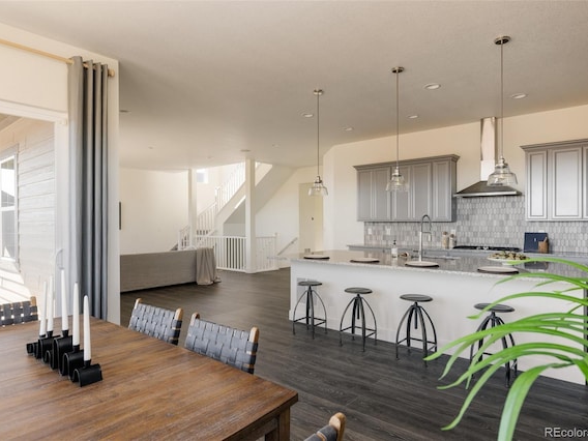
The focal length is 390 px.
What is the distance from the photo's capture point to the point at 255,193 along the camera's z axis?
34.4 feet

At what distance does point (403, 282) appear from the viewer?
4326mm

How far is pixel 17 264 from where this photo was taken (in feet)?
14.3

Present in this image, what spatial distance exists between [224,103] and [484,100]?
343cm

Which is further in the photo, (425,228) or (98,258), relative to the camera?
(425,228)

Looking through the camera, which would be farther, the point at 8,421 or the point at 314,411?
the point at 314,411

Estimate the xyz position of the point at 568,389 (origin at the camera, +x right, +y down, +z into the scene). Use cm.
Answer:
(221, 136, 320)

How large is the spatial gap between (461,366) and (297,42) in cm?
336

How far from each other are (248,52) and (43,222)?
2.58m

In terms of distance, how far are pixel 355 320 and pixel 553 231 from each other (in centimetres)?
323

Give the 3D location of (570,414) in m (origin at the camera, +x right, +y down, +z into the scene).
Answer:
(1.94, 1.36, 2.79)

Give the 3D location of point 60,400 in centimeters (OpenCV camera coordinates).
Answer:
(-80, 62, 131)

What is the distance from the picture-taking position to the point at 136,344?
1.87m

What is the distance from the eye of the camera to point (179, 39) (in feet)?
11.1

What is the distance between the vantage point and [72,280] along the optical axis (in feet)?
10.8

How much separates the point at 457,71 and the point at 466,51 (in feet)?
1.70

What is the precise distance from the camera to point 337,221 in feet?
26.5

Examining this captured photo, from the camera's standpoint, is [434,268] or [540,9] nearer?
[540,9]

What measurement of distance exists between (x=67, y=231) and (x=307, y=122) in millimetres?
4022

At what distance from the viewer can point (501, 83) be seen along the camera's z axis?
4.48 meters

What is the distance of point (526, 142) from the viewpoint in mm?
5823

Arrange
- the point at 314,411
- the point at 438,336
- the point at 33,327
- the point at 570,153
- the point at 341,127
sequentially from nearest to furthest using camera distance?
the point at 33,327, the point at 314,411, the point at 438,336, the point at 570,153, the point at 341,127

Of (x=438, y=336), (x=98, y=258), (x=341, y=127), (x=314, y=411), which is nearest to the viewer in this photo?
(x=314, y=411)
